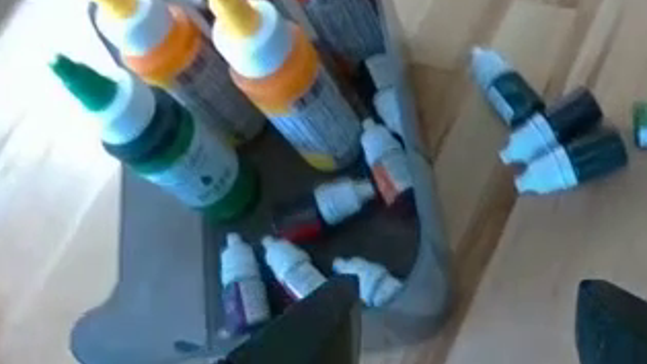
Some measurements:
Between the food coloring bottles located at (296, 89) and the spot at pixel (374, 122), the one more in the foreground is the food coloring bottles located at (296, 89).
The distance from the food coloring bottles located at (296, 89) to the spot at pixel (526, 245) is 5 inches.
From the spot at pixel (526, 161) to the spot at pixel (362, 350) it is 4 inches.
